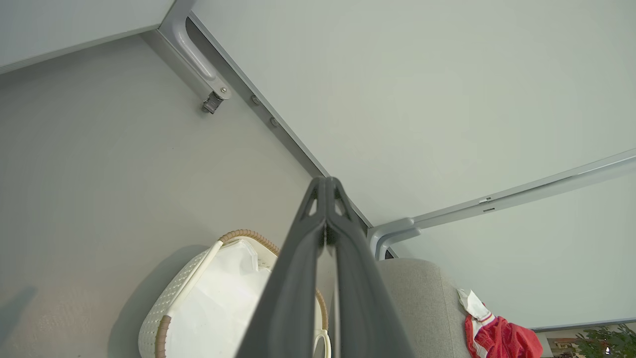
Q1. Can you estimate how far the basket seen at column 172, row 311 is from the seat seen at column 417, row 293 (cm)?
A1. roughly 54.4 cm

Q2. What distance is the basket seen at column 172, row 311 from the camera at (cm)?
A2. Estimated at 28.8 cm.

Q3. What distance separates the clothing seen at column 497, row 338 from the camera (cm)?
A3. I'd say 50.8 cm.

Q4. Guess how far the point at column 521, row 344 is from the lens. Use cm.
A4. Somewhere near 49.2 cm.

